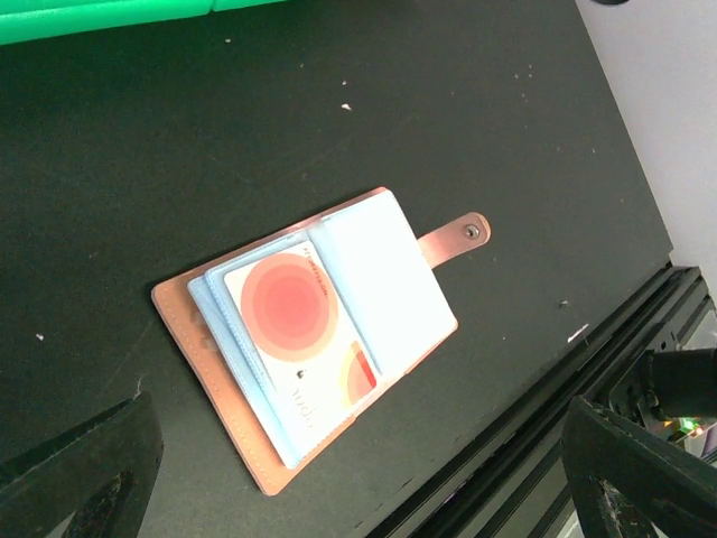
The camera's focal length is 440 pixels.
Does the photo show a red-circle card? Reply YES or NO.
YES
